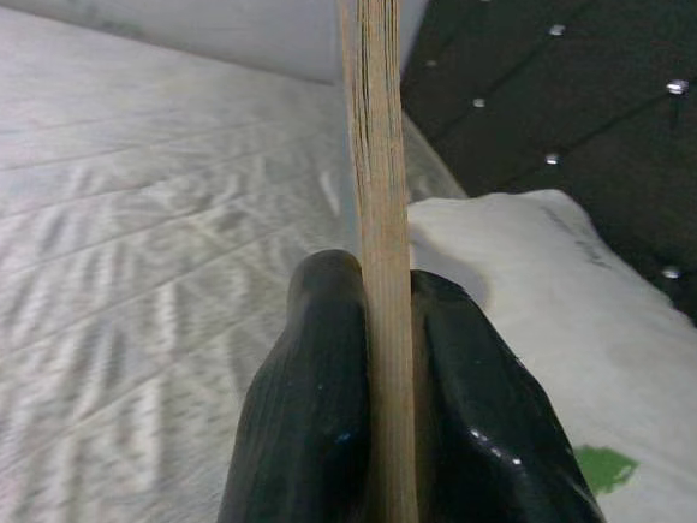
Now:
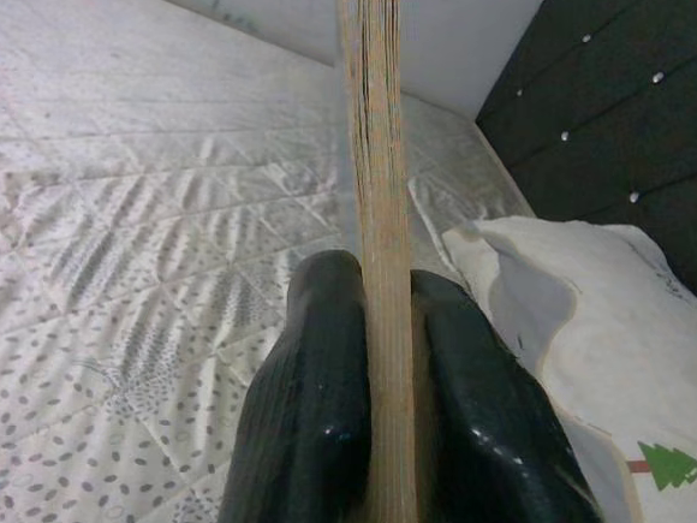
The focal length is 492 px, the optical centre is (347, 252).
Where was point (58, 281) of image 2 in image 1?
out of view
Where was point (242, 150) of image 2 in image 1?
[121, 173]
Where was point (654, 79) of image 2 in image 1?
[553, 32]
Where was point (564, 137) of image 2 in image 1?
[479, 104]
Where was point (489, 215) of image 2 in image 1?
[413, 198]
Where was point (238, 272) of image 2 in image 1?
[108, 320]
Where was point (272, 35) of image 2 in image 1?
[161, 38]
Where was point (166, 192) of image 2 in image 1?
[18, 240]
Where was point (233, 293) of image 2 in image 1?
[101, 349]
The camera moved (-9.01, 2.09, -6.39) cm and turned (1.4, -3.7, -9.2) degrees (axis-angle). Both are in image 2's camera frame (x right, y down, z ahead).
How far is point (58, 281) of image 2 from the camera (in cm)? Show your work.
Match in image 1: out of view, so can't triangulate
Estimated depth ≈ 46.2 cm
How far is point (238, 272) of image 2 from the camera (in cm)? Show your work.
Match in image 1: (108, 320)
Lens distortion: small
Corrected for the turn = (108, 320) rotated by (-1.4, 3.7, 9.2) degrees = (137, 294)
Parallax in x = 137 − 238 = -101 px
Pixels from centre = 137 − 347 = -210 px
Depth = (focal length × move right − pixels from centre × move ahead) ÷ parallax = (492 × (-9.01) − (-210) × (-6.39)) ÷ (-101) = (-4432.92 − 1341.9) ÷ (-101) = -5774.82 ÷ (-101) = 57.2 cm
